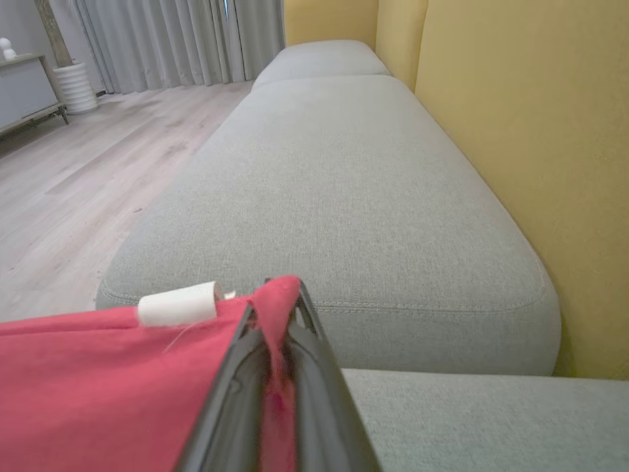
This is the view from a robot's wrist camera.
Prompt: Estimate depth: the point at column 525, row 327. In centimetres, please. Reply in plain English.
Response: The camera is separated from the point at column 525, row 327 by 33.9 cm.

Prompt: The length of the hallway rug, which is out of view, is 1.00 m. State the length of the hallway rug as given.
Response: The hallway rug is 1.00 m long.

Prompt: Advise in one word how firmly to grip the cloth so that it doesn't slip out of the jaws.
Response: Firmly

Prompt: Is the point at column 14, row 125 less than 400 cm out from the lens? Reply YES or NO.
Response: YES.

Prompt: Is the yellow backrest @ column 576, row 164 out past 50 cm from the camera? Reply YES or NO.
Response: NO.

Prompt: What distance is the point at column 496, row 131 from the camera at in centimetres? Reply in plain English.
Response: Along the camera's viewing axis, the point at column 496, row 131 is 57.7 cm out.

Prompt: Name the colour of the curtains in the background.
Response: Grey

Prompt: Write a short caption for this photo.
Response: Gripper holding fabric by a sofa

